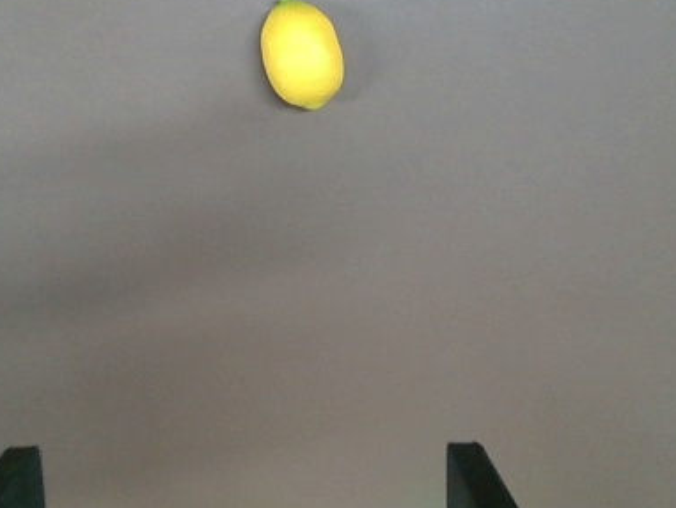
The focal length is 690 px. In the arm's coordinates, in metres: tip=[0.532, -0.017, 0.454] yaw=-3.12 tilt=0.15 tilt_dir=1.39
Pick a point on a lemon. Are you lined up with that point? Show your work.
Lemon: at (300, 48)
Spot straight below the gripper: (289, 138)
Gap right in the image ~ 0.011 m
Gap up in the image ~ 0.079 m
Image right, in the arm's axes = (cos(yaw), sin(yaw)) = (cos(-3.12), sin(-3.12)) = (-1.000, -0.022)
Image up, in the arm's axes = (-sin(yaw), cos(yaw)) = (0.022, -1.000)
Move = gap right * image right + gap up * image up = 0.011 * (-1.000, -0.022) + 0.079 * (0.022, -1.000) = (-0.009, -0.079) m
Goal = tip + move = (0.532, -0.017) + (-0.009, -0.079) = (0.523, -0.096) m
Length of the move = sqrt((-0.009)**2 + (-0.079)**2) = 0.080 m
Lined up (within 0.02 m)? 0.080 >= 0.02, so no
